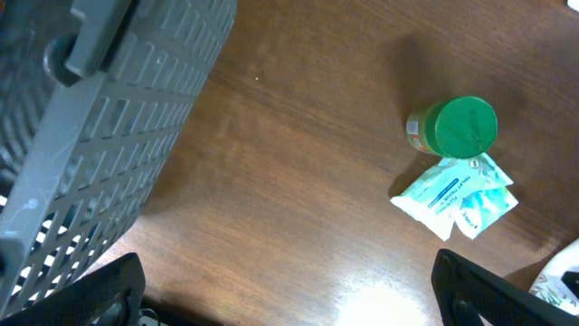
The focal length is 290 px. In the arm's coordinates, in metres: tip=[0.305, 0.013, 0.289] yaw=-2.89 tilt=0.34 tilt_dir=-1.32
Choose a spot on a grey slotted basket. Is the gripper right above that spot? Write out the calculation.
Grey slotted basket: pixel (111, 123)
Where the gripper would land: (289, 163)
Offset right in the picture ≈ -0.111 m
Offset up in the picture ≈ 0.047 m
Picture right, in the arm's axes = (cos(yaw), sin(yaw)) = (cos(-2.89), sin(-2.89)) = (-0.969, -0.249)
Picture up, in the arm's axes = (-sin(yaw), cos(yaw)) = (0.249, -0.969)
Move = offset right × picture right + offset up × picture up = -0.111 × (-0.969, -0.249) + 0.047 × (0.249, -0.969) = (0.119, -0.018) m
Goal = tip + move = (0.305, 0.013) + (0.119, -0.018) = (0.424, -0.005) m
Length of the move = √(0.119² + (-0.018)²) = 0.120 m
Lined up (within 0.02 m)? 0.120 ≥ 0.02, so no
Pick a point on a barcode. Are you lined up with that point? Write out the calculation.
Barcode: pixel (412, 123)
Where the gripper would land: (289, 163)
Offset right in the picture ≈ 0.150 m
Offset up in the picture ≈ 0.055 m
Picture right, in the arm's axes = (cos(yaw), sin(yaw)) = (cos(-2.89), sin(-2.89)) = (-0.969, -0.249)
Picture up, in the arm's axes = (-sin(yaw), cos(yaw)) = (0.249, -0.969)
Move = offset right × picture right + offset up × picture up = 0.150 × (-0.969, -0.249) + 0.055 × (0.249, -0.969) = (-0.132, -0.091) m
Goal = tip + move = (0.305, 0.013) + (-0.132, -0.091) = (0.173, -0.078) m
Length of the move = √((-0.132)² + (-0.091)²) = 0.160 m
Lined up (within 0.02 m)? 0.160 ≥ 0.02, so no
